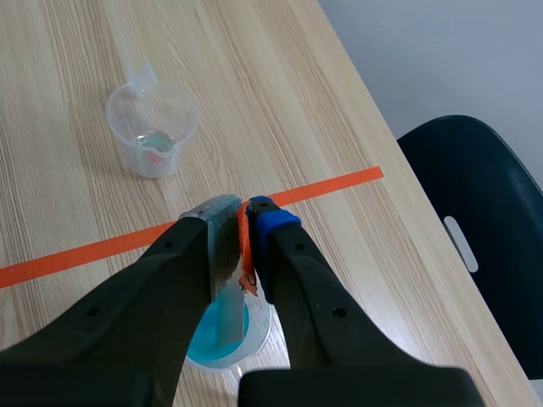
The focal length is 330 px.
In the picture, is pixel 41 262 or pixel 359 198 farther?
pixel 359 198

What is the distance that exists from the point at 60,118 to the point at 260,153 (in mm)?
260

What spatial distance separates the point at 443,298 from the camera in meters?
0.475

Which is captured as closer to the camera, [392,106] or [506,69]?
[506,69]

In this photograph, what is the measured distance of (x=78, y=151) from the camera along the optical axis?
1.328ft

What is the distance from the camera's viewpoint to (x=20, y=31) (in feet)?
1.465

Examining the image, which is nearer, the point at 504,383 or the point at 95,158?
the point at 95,158

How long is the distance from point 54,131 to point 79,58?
12.5cm

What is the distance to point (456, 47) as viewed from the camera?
0.858 meters

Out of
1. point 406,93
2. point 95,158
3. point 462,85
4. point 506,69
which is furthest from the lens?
point 406,93

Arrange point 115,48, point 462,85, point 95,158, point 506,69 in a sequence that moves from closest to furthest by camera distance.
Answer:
point 95,158 → point 115,48 → point 506,69 → point 462,85

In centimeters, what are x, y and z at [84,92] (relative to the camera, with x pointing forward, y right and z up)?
(43.8, -25.7, 14.6)

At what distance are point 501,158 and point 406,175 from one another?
0.153 metres

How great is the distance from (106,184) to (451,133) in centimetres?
54.2

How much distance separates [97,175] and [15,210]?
9.0cm

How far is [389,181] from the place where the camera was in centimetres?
53.2

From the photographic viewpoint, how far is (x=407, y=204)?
524 mm

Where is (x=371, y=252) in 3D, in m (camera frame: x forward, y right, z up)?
(0.470, 0.134, -0.071)

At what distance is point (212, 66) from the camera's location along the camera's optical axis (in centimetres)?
51.9

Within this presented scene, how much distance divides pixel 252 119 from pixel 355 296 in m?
0.293

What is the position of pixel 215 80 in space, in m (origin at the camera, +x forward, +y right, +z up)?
(0.510, -0.095, 0.187)

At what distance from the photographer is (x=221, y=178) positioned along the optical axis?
17.60 inches

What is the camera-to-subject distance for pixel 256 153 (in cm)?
48.0
